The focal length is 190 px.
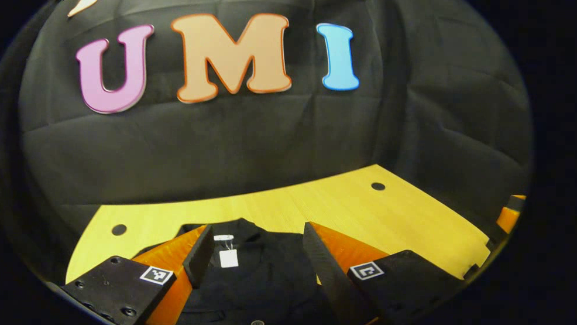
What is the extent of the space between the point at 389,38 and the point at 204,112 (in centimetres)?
79.7

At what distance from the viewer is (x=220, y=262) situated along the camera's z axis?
0.959 feet

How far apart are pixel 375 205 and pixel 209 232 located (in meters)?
0.518

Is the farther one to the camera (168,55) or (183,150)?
(183,150)

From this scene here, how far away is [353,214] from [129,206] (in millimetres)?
667

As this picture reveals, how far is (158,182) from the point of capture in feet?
1.550

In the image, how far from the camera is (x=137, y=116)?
0.369m

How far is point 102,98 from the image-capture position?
0.293m

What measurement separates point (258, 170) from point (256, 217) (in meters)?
0.195

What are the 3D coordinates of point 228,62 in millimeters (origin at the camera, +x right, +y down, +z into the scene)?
(-150, -300, 408)

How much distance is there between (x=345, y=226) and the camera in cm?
43.8

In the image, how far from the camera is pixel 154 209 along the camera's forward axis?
415 millimetres

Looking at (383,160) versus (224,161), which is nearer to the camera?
(224,161)

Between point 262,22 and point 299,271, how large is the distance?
0.681 m

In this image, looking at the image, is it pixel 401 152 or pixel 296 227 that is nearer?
pixel 296 227

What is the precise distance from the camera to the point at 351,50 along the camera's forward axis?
0.496 meters

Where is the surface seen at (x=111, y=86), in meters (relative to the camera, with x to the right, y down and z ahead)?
(-0.489, -0.238, 0.296)

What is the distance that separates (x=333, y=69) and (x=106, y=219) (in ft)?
2.888

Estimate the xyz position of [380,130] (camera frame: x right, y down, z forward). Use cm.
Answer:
(39.5, -14.2, 70.7)

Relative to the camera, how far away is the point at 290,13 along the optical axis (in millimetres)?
385

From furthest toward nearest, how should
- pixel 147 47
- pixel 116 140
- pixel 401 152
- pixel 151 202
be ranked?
pixel 401 152
pixel 151 202
pixel 116 140
pixel 147 47

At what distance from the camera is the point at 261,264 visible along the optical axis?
0.293 meters

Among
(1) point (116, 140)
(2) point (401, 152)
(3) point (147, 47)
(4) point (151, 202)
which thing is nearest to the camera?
(3) point (147, 47)
